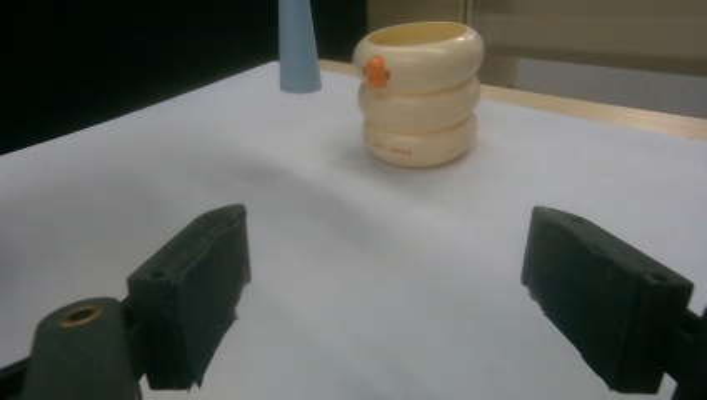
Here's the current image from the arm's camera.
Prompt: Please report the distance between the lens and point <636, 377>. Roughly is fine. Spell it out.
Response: Seven centimetres.

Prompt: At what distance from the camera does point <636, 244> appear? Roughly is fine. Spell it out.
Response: Twenty-two centimetres.

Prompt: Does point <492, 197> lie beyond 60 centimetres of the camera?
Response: No.

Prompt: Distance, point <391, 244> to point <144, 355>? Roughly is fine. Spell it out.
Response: Nineteen centimetres.

